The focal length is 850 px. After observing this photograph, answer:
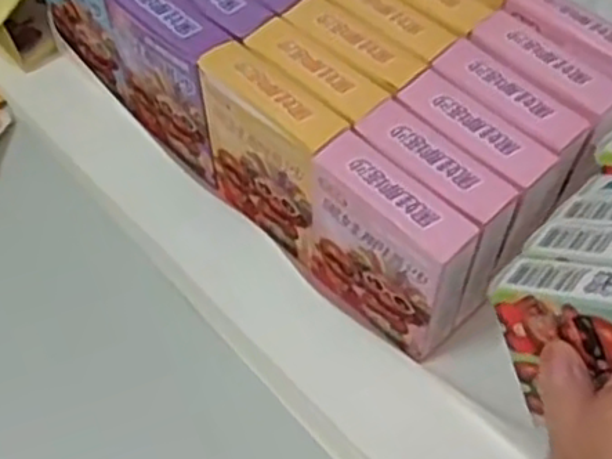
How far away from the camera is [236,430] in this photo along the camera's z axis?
0.569 m

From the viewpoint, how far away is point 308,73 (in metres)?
0.344

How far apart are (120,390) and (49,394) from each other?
0.046 m

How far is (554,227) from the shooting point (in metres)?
0.304

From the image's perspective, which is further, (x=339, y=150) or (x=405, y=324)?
(x=405, y=324)

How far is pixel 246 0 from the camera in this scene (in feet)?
1.215

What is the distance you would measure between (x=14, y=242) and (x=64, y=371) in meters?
0.088

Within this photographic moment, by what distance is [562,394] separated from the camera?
27.8 cm

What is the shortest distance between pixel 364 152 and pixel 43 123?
21.2 cm

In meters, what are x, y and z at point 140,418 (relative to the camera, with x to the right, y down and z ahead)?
(-0.109, 0.123, 0.554)

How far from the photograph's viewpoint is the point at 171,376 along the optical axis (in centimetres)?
56.6

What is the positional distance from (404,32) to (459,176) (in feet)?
0.257

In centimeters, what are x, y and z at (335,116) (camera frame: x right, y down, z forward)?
(1.1, -4.4, 33.1)

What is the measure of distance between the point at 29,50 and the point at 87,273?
0.154 m

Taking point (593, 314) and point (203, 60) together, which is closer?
point (593, 314)

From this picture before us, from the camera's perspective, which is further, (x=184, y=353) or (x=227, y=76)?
(x=184, y=353)

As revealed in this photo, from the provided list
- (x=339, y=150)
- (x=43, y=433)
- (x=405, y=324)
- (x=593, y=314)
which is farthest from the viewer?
(x=43, y=433)

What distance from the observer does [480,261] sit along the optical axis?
0.333 meters

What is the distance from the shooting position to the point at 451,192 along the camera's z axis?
312 millimetres

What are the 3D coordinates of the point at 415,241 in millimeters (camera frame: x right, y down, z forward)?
(39, 4, 304)

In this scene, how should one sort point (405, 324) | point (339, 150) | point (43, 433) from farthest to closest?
point (43, 433) → point (405, 324) → point (339, 150)

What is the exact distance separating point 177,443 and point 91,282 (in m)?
0.119

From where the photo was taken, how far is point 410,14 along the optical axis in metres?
0.365
